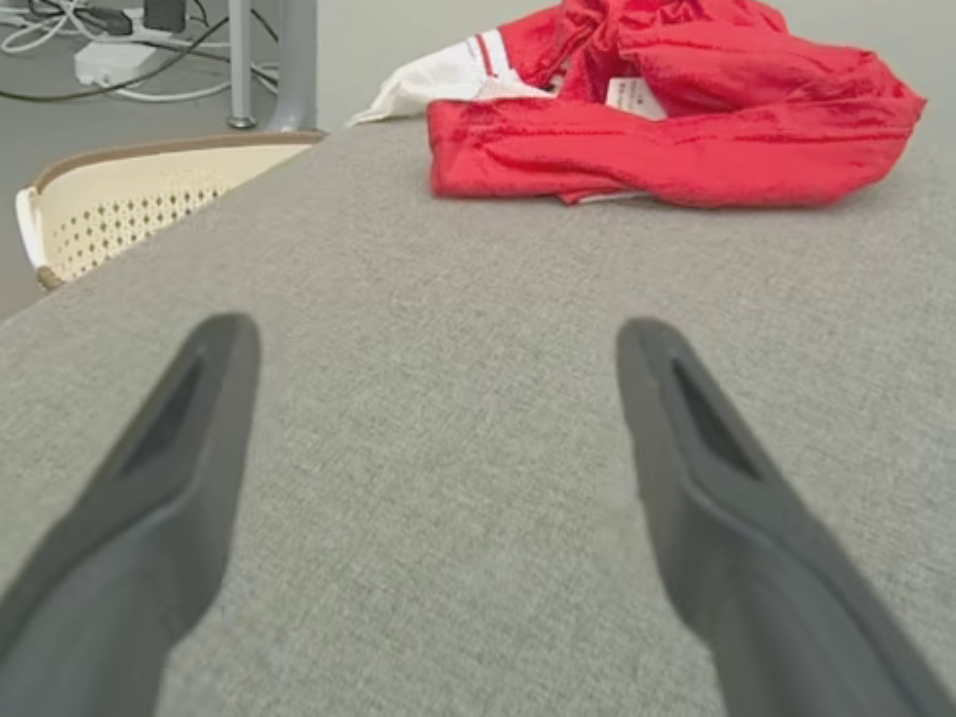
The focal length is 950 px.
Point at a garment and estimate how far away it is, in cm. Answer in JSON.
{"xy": [676, 117], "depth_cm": 40.0}
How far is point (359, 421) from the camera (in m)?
0.271
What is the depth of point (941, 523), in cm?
24.6
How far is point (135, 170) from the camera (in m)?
0.888
